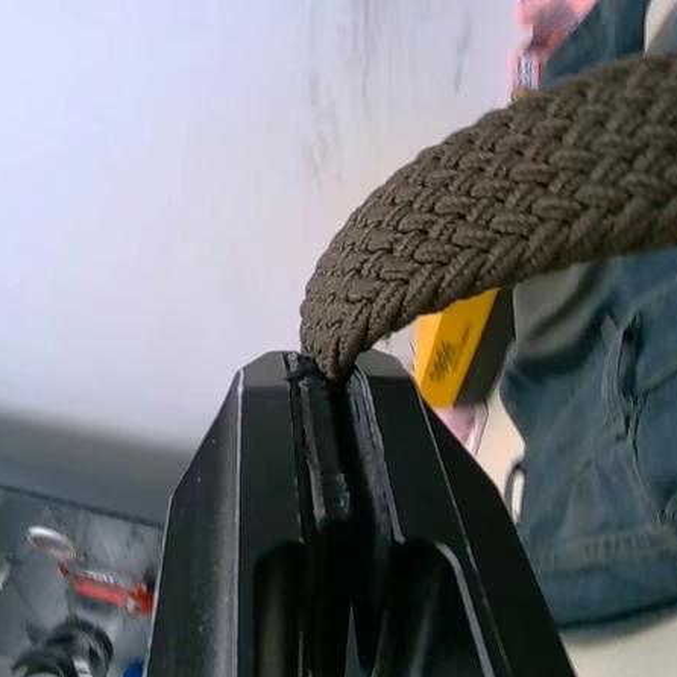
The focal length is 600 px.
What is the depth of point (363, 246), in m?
0.076
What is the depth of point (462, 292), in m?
0.071
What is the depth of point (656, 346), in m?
0.261
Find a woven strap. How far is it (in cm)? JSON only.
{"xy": [645, 152], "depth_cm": 6.2}
